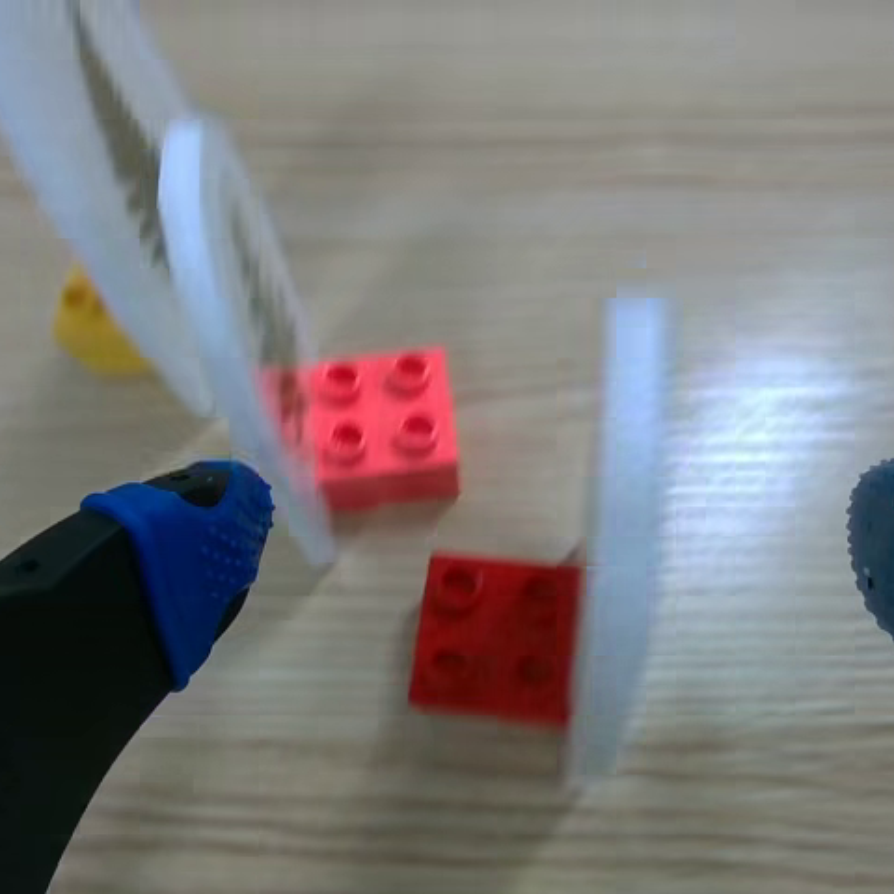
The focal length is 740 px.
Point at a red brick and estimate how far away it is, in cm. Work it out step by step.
Location: (498, 639)
Edges: (486, 716), (505, 559)
Span in pixels = √((505 − 486)² + (716 − 559)²) = 158 px
Real span ≈ 3.2 cm
Depth = focal length × real span ÷ span in pixels = 740 × 3.2 ÷ 158 = 15.0 cm
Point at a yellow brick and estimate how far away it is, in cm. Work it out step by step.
Location: (97, 339)
Edges: (60, 292), (121, 377)
Span in pixels = √((121 − 60)² + (377 − 292)²) = 105 px
Real span ≈ 2.6 cm
Depth = focal length × real span ÷ span in pixels = 740 × 2.6 ÷ 105 = 18.3 cm
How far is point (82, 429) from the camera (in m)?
0.193
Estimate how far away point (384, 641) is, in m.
0.169
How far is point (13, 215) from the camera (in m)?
0.226
